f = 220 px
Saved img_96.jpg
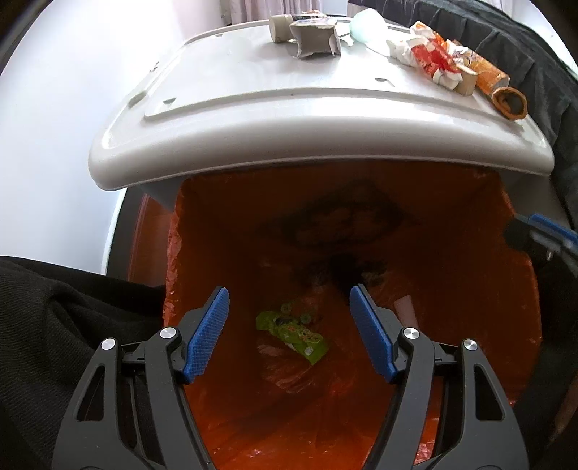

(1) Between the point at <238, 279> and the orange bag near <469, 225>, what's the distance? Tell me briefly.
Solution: Roughly 33.5 cm in a straight line.
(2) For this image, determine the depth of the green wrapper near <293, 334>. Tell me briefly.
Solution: Looks like 33.1 cm.
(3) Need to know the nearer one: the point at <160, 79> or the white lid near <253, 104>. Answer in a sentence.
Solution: The closer one is the white lid near <253, 104>.
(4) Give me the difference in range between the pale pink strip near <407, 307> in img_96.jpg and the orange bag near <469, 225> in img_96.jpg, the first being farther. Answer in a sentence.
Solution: Depth difference is 15.0 cm.
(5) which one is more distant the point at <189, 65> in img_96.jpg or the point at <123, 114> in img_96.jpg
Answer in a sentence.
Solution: I think the point at <189, 65> in img_96.jpg.
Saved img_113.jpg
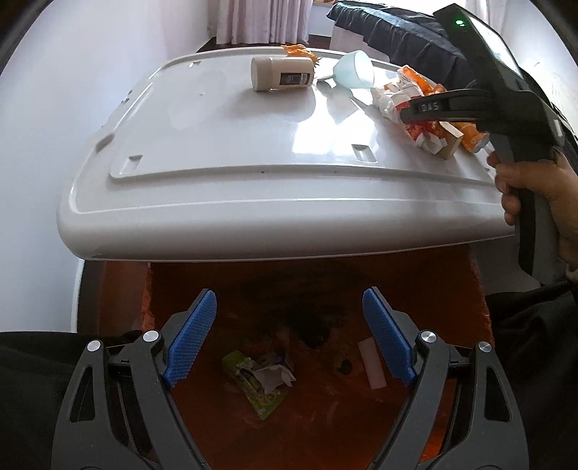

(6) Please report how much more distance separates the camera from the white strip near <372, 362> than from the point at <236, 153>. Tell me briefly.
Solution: Roughly 20.5 cm.
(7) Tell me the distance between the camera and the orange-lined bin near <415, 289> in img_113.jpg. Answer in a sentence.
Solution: The camera is 30.4 cm from the orange-lined bin near <415, 289> in img_113.jpg.
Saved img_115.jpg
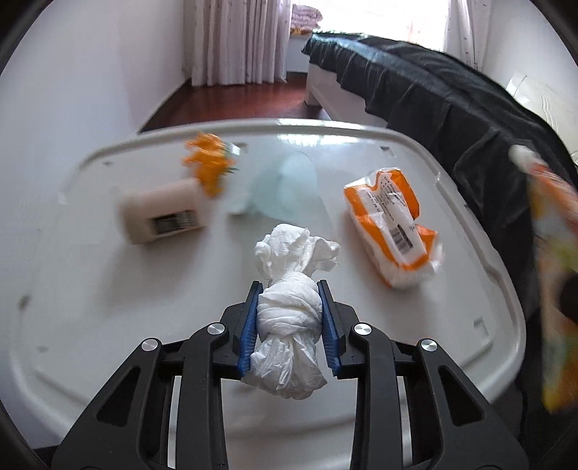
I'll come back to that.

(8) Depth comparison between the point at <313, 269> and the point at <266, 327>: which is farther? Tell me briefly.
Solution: The point at <313, 269>, by depth.
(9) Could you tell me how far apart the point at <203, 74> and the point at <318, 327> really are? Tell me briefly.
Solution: Roughly 205.6 cm in a straight line.
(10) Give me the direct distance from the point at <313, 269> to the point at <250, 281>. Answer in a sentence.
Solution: It comes to 7.3 cm.
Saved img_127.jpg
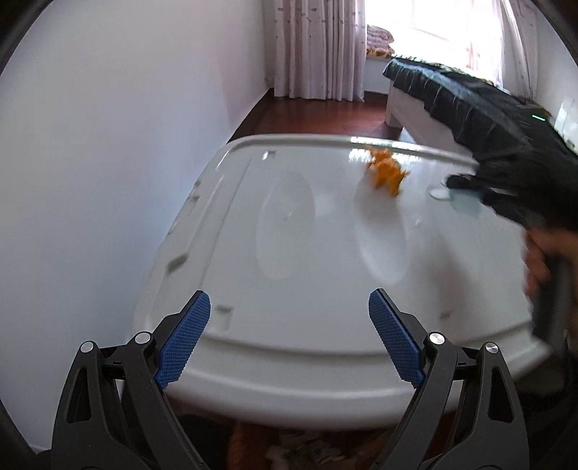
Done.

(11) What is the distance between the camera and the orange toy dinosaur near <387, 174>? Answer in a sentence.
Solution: It's roughly 29.0 cm from the lens.
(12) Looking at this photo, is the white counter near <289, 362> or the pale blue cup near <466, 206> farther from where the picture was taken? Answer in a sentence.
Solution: It's the pale blue cup.
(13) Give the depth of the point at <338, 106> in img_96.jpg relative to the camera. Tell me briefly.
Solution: 14.7 cm from the camera.
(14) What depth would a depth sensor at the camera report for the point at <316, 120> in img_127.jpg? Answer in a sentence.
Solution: I'd say 139.5 cm.
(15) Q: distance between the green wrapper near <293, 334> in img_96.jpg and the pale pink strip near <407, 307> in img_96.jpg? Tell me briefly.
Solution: About 23.4 cm.
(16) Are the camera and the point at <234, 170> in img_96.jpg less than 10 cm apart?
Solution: No.
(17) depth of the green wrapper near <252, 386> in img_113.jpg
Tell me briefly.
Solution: Around 32.3 cm.
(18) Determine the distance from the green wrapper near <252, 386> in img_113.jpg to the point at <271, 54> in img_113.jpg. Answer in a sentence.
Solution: They're about 62.8 cm apart.
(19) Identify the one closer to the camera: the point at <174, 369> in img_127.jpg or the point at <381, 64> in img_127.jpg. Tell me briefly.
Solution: Going with the point at <174, 369> in img_127.jpg.
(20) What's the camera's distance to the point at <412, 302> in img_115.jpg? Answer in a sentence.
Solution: I'd say 17.0 cm.
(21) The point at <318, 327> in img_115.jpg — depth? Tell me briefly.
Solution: Somewhere near 9.0 cm.
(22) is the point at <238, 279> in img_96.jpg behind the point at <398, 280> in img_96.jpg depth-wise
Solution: No.
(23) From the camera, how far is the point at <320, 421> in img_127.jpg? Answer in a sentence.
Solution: It's 12.3 cm away.
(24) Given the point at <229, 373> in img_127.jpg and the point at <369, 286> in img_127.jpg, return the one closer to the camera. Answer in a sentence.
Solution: The point at <229, 373> in img_127.jpg is in front.
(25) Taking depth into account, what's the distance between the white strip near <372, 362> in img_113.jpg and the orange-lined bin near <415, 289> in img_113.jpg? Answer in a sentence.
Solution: My estimate is 19.8 cm.
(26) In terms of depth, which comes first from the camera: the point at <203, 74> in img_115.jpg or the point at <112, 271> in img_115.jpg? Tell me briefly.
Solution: the point at <112, 271> in img_115.jpg
